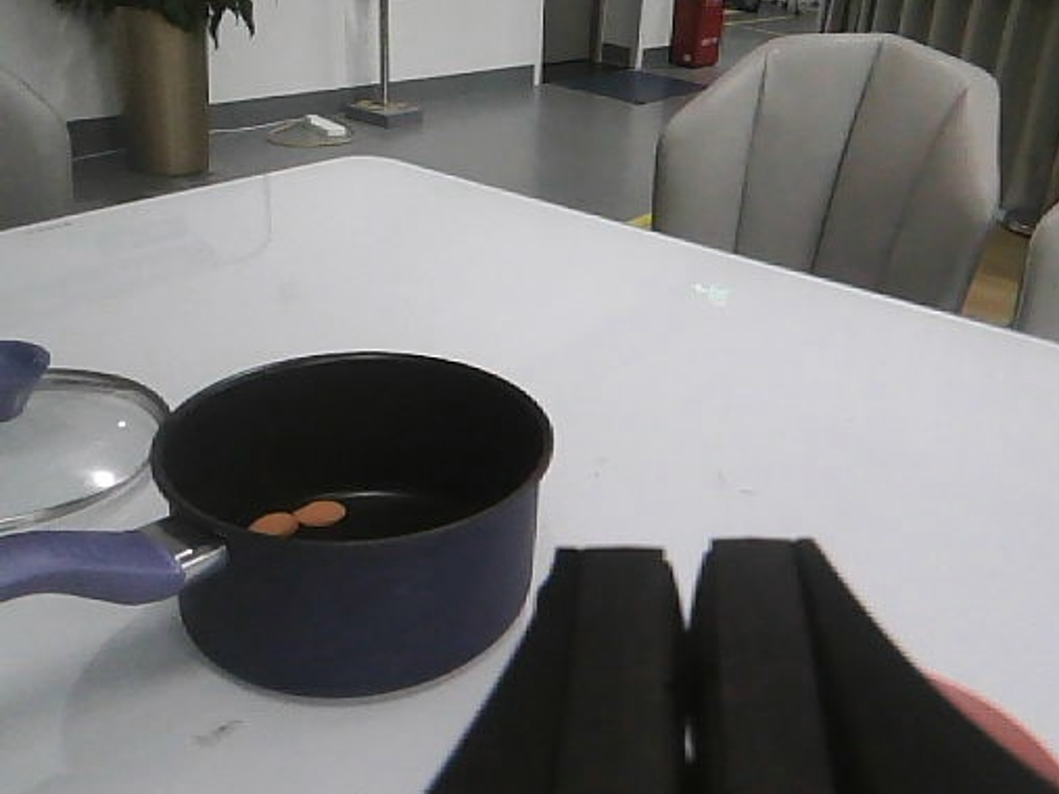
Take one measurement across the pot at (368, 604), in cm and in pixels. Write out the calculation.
True size ≈ 15.7 cm
Edges: (245, 679), (298, 360)
Size in pixels = √((298 − 245)² + (679 − 360)²) = 323 px
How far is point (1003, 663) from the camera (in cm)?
50.5
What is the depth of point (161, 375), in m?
0.676
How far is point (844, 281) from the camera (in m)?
1.458
